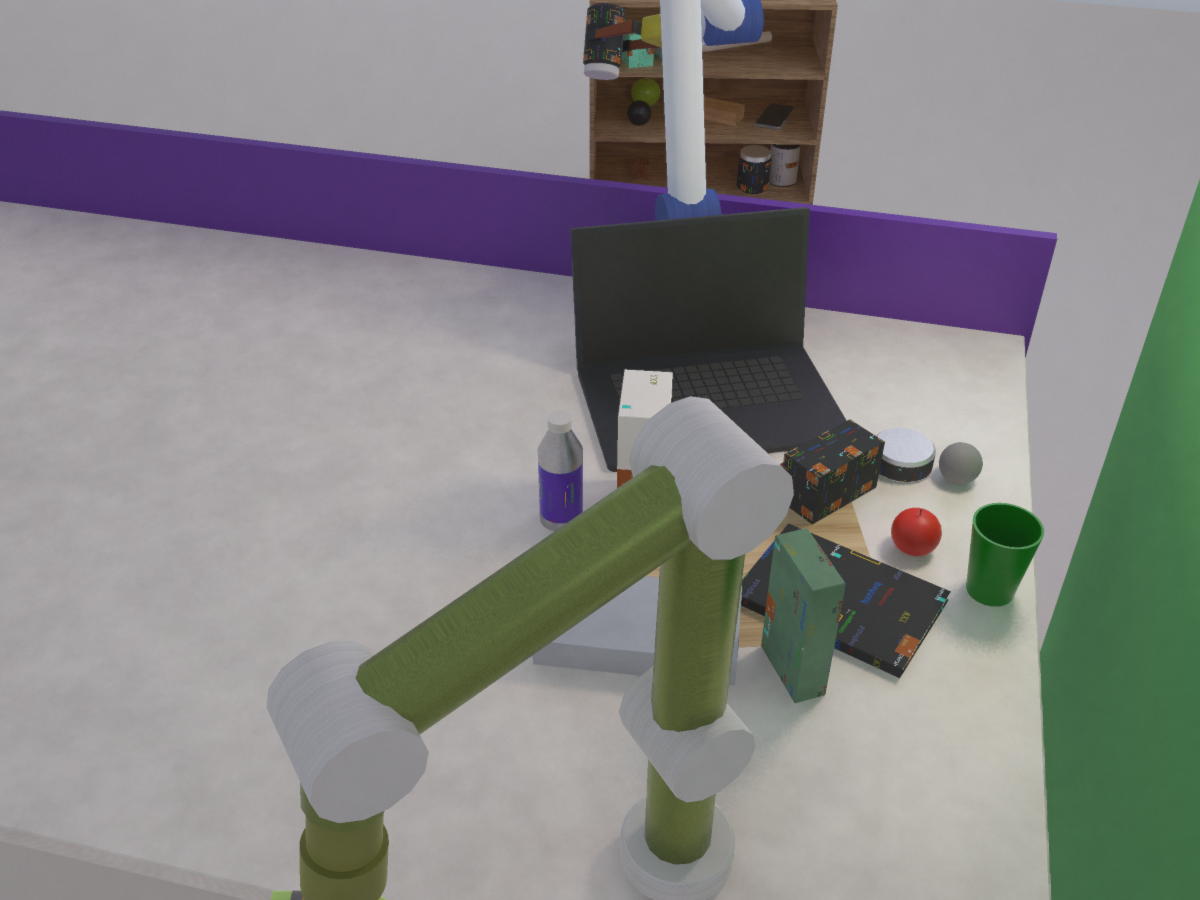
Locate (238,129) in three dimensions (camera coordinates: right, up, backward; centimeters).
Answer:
(-124.7, 110.5, -421.9)

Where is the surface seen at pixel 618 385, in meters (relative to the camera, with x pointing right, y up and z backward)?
(0.027, 0.095, -1.801)

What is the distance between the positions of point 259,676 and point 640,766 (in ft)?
1.45

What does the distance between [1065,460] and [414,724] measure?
232.4 cm

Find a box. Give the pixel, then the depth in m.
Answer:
[802,614], 1.280 m

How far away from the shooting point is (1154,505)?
5.602 feet

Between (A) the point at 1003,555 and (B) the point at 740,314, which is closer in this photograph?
(A) the point at 1003,555

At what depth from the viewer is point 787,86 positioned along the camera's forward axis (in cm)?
316.3

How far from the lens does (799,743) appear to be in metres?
1.31

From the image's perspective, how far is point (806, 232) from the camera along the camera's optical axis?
180.6cm

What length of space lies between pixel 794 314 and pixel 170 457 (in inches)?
36.63

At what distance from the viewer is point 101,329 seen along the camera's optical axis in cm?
193.4

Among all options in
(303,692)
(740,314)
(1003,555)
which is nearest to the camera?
(303,692)

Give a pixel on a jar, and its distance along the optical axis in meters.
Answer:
(604, 49), 2.136 meters

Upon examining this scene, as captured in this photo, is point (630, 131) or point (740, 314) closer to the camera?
point (740, 314)

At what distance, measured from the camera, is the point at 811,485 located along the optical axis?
61.08 inches

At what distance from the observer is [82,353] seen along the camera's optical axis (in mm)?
1881

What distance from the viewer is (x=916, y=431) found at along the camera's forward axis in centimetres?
168.2

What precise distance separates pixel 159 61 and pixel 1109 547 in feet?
13.38
